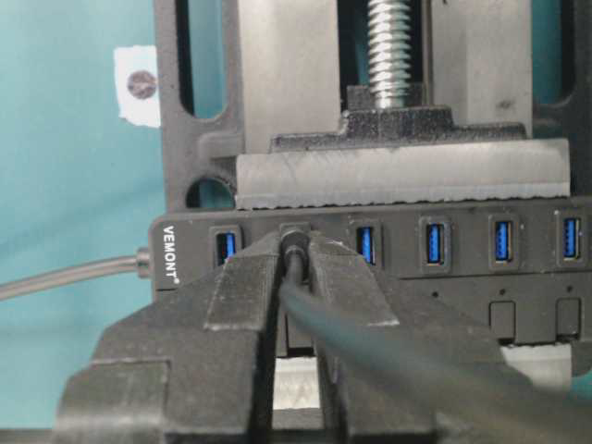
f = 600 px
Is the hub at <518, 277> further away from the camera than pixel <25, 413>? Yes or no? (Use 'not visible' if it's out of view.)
no

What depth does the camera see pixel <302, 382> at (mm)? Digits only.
191

